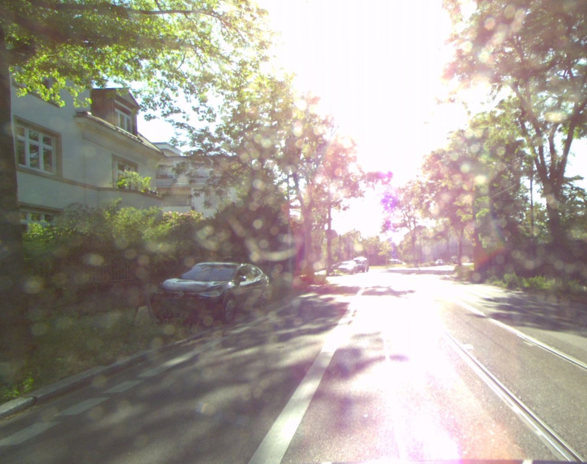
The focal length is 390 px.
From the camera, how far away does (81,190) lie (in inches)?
823

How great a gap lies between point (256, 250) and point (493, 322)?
21.0 m

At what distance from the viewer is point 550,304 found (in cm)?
1187

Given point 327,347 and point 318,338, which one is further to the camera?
point 318,338

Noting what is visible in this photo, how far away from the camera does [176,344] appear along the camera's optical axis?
28.5ft

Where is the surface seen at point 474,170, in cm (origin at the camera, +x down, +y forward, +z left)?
(-391, 2290, -1134)

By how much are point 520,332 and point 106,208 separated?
19519mm

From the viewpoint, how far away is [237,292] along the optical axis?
1148 cm

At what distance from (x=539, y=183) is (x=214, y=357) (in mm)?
12617

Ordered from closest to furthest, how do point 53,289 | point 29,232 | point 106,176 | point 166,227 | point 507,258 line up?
point 53,289, point 29,232, point 166,227, point 106,176, point 507,258

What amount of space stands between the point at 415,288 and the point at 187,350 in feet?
48.1

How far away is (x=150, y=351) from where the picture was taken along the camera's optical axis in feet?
26.7

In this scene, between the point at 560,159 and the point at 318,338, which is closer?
the point at 318,338

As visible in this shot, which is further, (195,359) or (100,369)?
(195,359)

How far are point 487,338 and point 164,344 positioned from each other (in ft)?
20.9

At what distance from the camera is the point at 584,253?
16.5 meters

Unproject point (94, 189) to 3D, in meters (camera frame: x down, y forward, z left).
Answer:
(-1.82, 21.54, 8.70)

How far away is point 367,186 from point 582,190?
24126 millimetres

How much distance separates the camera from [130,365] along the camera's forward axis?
7.18 m

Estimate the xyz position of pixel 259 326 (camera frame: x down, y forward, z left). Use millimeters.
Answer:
(2601, 11196, 794)

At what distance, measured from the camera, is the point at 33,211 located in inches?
728

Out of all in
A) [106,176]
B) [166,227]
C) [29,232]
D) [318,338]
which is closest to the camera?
[318,338]

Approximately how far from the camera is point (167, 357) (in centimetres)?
805
